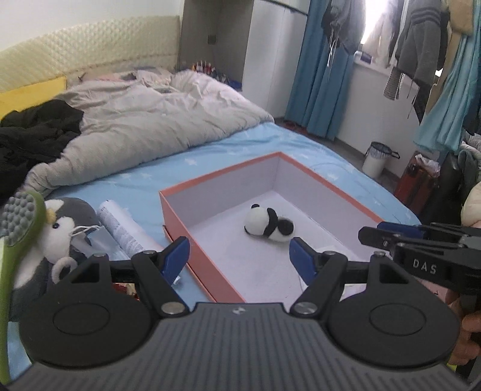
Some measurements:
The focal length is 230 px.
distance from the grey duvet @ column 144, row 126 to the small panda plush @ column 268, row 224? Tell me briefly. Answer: Just about 44.1 centimeters.
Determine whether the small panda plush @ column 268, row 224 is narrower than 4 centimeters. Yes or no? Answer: no
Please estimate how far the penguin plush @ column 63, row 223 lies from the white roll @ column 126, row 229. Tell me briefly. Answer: Just about 12.5 centimeters.
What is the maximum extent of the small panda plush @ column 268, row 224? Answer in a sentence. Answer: It measures roughly 10.1 centimeters.
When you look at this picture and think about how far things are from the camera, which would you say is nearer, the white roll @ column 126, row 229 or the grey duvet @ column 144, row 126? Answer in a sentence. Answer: The closer one is the white roll.
